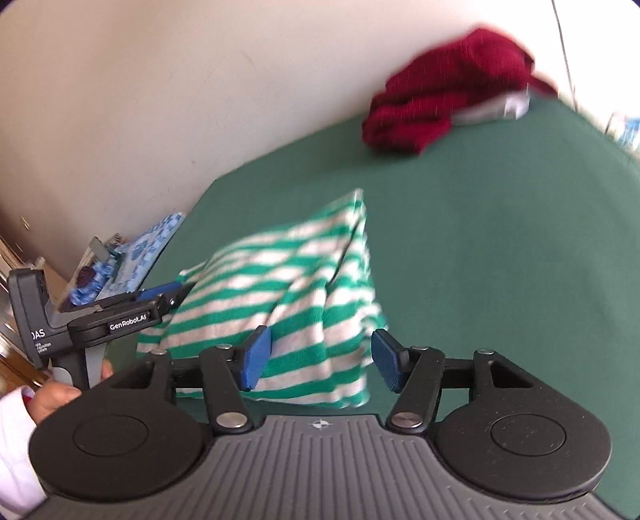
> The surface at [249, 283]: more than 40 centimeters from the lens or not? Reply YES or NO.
NO
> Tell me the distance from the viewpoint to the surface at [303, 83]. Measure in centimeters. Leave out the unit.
53.1
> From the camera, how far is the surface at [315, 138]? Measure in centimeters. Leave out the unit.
53.5
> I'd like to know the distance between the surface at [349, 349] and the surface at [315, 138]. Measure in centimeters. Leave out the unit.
47.8
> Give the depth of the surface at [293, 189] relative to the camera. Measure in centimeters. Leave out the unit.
41.5
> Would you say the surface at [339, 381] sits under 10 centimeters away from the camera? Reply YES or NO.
NO
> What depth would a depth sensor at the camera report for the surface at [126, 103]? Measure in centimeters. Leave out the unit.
58.2
